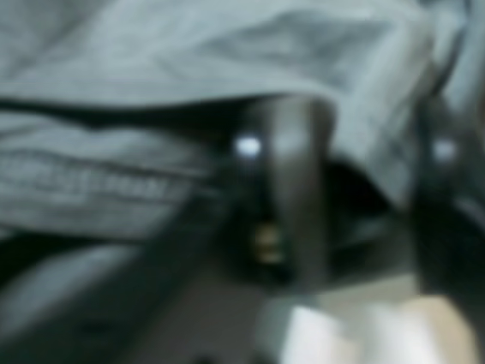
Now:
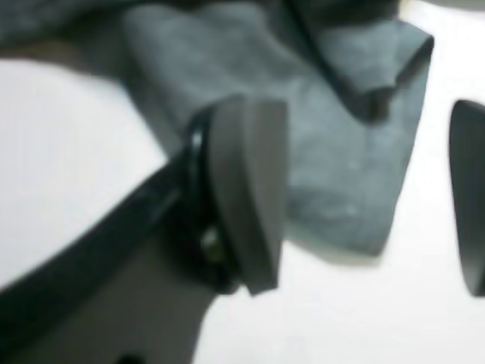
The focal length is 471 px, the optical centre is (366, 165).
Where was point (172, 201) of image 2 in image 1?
on the gripper
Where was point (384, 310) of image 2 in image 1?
out of view
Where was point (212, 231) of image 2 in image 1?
on the gripper
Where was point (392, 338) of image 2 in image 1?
out of view
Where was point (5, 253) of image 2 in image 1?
out of view
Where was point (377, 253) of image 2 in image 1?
out of view
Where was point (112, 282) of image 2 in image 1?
on the gripper
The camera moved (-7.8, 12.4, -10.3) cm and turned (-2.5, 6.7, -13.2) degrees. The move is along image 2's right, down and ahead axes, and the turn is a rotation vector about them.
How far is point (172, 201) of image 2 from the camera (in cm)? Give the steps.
Same point in image 1: it moves with the camera, so can't triangulate
Depth by eye ≈ 8.2 cm
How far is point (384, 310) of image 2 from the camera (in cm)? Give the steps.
Same point in image 1: out of view, so can't triangulate
Depth by eye ≈ 21.1 cm
